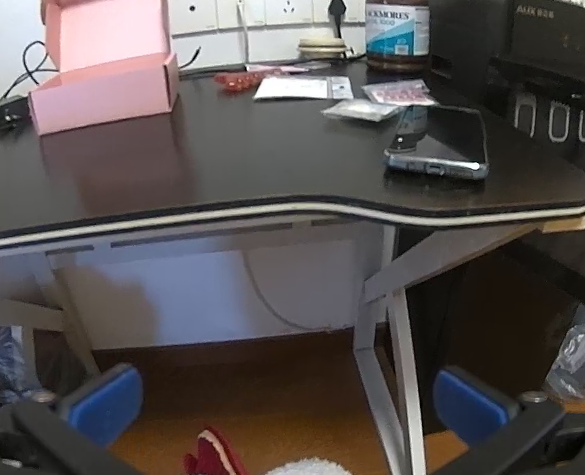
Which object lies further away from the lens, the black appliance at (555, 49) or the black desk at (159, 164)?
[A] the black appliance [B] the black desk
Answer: A
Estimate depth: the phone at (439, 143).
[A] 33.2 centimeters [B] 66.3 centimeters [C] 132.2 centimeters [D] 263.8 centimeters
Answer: A
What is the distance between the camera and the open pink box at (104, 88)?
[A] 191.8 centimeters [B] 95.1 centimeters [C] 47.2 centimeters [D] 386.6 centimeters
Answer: C
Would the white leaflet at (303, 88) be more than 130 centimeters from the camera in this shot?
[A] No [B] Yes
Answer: A
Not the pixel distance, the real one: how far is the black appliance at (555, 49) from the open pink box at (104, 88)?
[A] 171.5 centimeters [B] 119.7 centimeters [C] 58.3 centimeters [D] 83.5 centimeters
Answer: C
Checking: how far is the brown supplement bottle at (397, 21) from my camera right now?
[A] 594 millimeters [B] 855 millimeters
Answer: A
